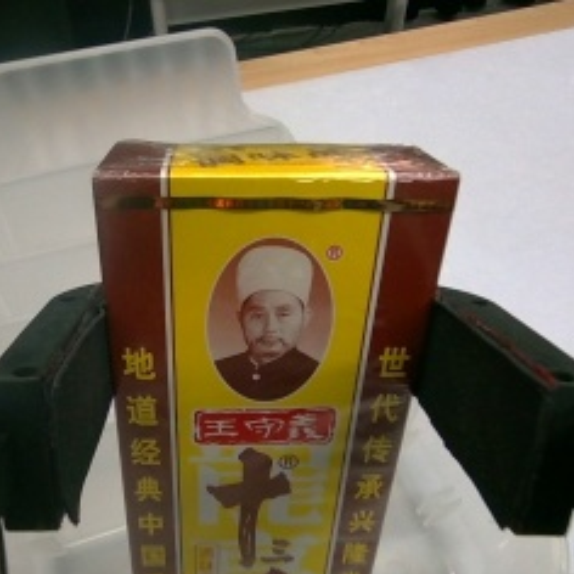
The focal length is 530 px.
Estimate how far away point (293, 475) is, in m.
0.101
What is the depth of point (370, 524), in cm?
10.9
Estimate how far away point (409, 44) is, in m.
0.447
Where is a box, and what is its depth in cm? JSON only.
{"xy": [273, 242], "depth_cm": 8.1}
